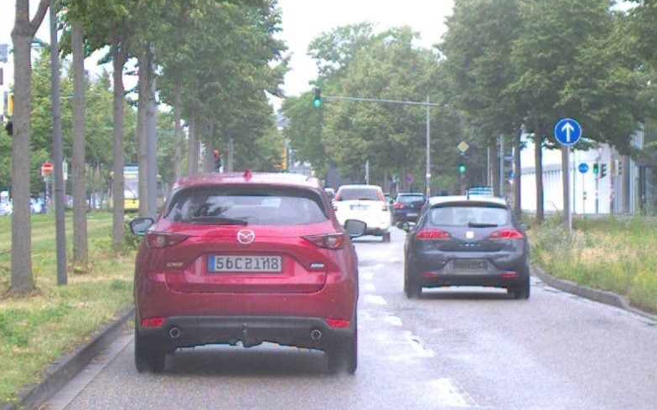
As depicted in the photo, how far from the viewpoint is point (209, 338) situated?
73.8 ft

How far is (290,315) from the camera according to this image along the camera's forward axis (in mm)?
22328

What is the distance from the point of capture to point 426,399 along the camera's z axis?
2096cm

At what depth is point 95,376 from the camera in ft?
74.1

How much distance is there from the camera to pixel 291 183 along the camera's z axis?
2272 centimetres

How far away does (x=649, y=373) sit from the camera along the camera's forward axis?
24.1 metres

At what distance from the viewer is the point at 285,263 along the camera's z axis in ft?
73.9

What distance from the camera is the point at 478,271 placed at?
129 feet
